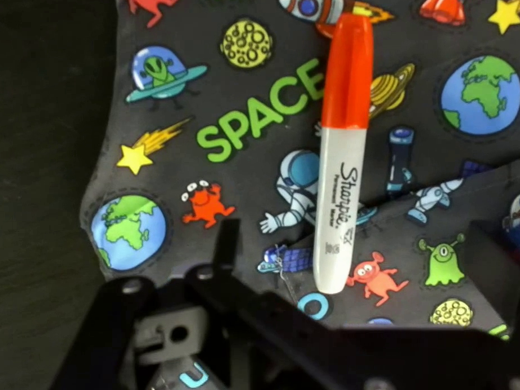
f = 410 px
Longest side of the pen — how long? Around 137 millimetres
What gripper opening do I need for the pen? Around 21 millimetres
What's the camera depth reading for the pen? Around 187 millimetres
